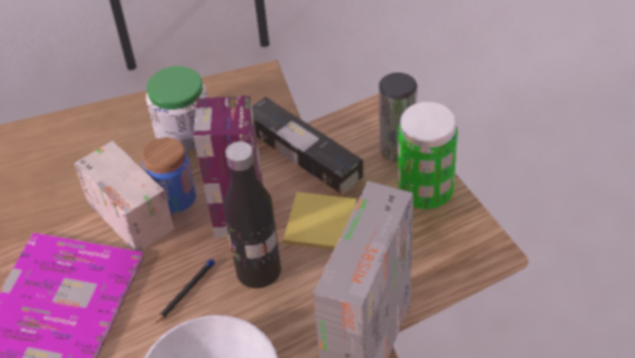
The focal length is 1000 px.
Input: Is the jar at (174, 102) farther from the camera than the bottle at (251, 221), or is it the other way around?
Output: jar
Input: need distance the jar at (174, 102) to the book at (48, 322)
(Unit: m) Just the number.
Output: 0.34
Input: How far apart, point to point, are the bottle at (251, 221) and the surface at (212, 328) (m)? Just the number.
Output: 0.14
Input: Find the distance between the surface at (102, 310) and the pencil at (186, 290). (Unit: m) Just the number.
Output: 0.11
